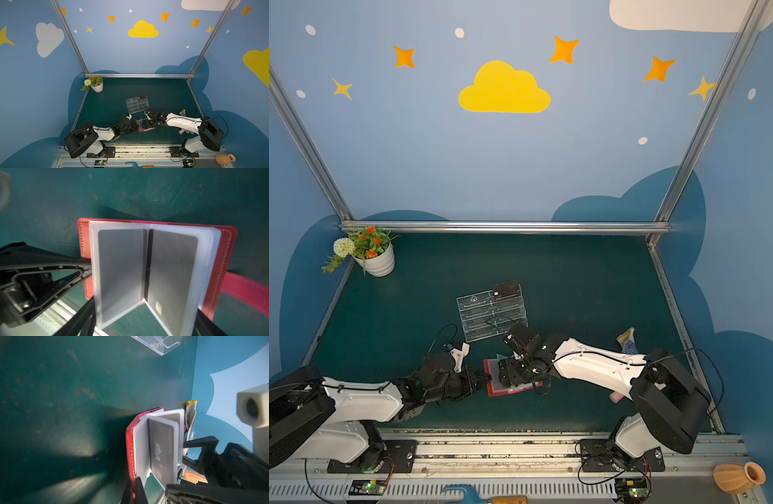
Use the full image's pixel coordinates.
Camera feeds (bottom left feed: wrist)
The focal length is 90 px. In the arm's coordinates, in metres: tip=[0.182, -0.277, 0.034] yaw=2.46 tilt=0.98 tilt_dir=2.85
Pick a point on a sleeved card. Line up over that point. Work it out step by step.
Sleeved card: pixel (161, 451)
Where the gripper would land: (117, 470)
Offset right in the picture ≈ 0.035 m
Offset up in the picture ≈ 0.018 m
Picture right, in the arm's axes = (cos(yaw), sin(yaw)) = (cos(2.46), sin(2.46)) = (-0.777, 0.630)
Picture up, in the arm's axes = (-sin(yaw), cos(yaw)) = (-0.630, -0.777)
Move = offset right × picture right + offset up × picture up = 0.035 × (-0.777, 0.630) + 0.018 × (-0.630, -0.777) = (-0.039, 0.008) m
Target = tip + move = (0.182, -0.277) + (-0.039, 0.008) = (0.143, -0.269) m
Distance to move = √((-0.039)² + 0.008²) = 0.040 m
Lined up to begin with (within 0.02 m)? 0.040 ≥ 0.02, so no
